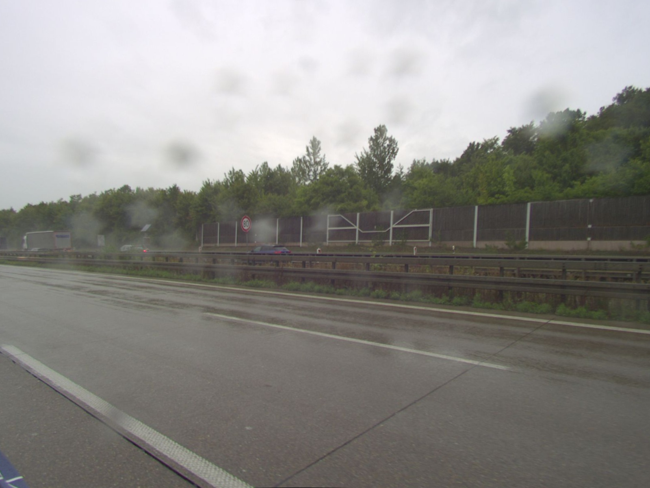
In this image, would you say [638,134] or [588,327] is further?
[638,134]

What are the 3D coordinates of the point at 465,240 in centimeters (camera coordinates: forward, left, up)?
(3561, -1204, 26)

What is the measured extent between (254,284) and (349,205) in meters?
30.6

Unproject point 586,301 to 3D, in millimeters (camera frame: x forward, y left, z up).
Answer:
(9682, -5990, -1297)

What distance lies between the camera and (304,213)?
48143mm

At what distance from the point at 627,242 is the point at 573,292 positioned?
25058 millimetres

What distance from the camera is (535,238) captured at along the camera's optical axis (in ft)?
106

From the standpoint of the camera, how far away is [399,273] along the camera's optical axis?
11501 mm

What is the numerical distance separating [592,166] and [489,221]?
10361 mm

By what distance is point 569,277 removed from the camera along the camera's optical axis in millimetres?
10024

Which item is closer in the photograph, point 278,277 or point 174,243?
point 278,277

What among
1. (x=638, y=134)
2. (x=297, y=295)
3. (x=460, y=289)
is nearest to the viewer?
(x=460, y=289)

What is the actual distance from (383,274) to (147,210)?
66808 millimetres

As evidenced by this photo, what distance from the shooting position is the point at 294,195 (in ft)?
197

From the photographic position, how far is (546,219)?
31852 millimetres

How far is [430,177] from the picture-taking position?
3997cm

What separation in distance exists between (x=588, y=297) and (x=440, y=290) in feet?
11.4

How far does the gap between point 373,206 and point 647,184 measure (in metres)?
24.7

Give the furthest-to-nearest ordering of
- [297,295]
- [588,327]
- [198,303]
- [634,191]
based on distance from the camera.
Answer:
[634,191]
[297,295]
[198,303]
[588,327]

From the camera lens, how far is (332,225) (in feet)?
146

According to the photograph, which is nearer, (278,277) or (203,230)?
(278,277)

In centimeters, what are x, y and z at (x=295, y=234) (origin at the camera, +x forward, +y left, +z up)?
(4824, 365, 106)

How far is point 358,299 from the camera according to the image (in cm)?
1191
